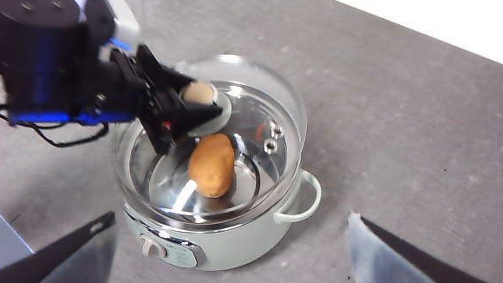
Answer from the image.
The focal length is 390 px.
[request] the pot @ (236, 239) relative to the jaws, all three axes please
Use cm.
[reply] Head 0.4 centimetres right, 19.0 centimetres down and 26.6 centimetres forward.
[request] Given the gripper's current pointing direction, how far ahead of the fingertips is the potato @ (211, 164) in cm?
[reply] That'd be 35.8 centimetres.
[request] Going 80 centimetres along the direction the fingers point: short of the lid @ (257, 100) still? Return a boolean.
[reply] False
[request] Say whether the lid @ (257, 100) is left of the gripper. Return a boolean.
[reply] False
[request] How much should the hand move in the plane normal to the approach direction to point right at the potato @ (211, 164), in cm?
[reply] Aligning the claw with the potato @ (211, 164) in the gripper's frame takes 2.8 centimetres left and 13.7 centimetres down.
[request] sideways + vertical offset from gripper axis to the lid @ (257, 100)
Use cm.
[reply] In the gripper frame, pointing the fingers straight at the lid @ (257, 100) calls for a shift of 3.3 centimetres right and 6.0 centimetres down.
